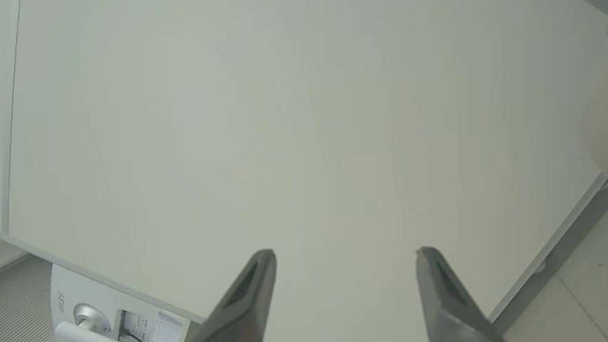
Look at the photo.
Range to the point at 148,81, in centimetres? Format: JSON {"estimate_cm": 69.9}
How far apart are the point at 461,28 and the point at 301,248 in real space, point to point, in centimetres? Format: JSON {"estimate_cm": 52.3}
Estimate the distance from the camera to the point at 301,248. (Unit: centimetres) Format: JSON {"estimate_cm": 75.7}
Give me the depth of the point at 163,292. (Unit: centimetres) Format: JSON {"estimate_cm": 84.7}
